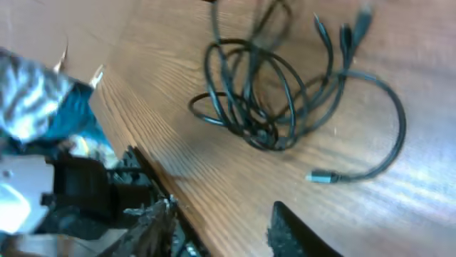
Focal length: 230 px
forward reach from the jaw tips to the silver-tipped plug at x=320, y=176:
122 millimetres
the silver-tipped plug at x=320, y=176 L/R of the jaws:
Right
